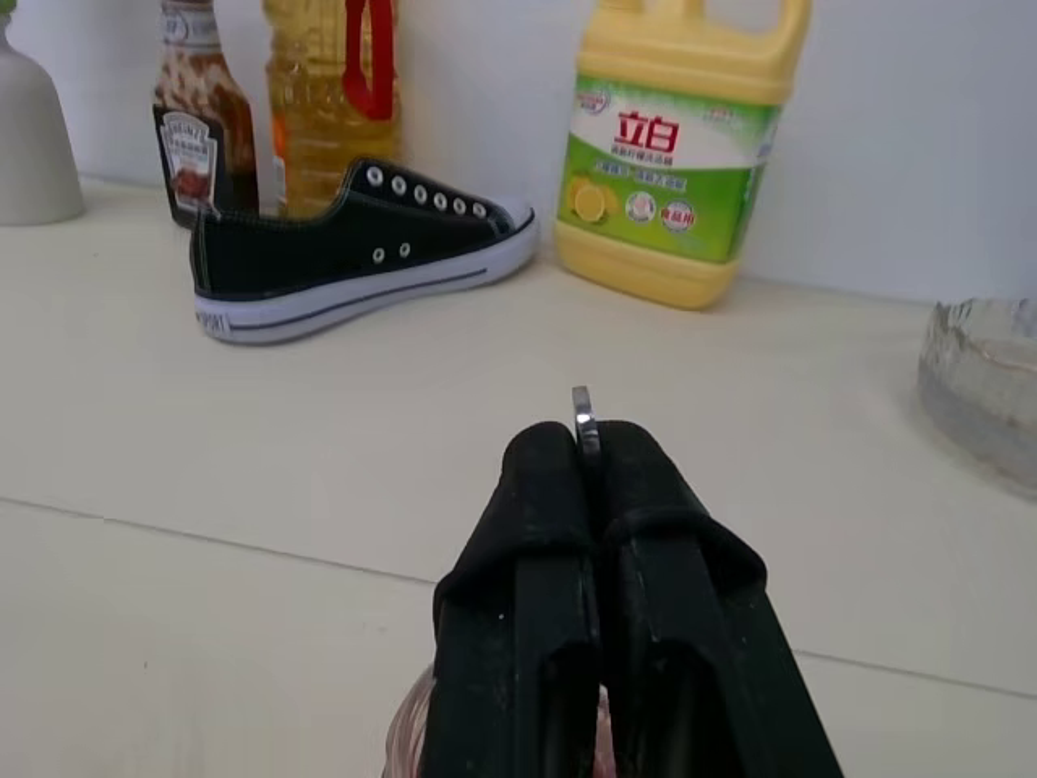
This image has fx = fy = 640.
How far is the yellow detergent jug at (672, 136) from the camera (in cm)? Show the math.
Actual size ≈ 13.5 cm
Opposite edges: (572, 111), (767, 160)
Size in the image = √((767 - 572)² + (160 - 111)²) = 201 px
Distance from the camera = focal length × actual size / size in the image = 640 × 13.5 / 201 = 43.0 cm
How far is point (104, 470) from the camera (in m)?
0.262
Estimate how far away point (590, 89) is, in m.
0.429
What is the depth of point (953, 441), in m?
0.349
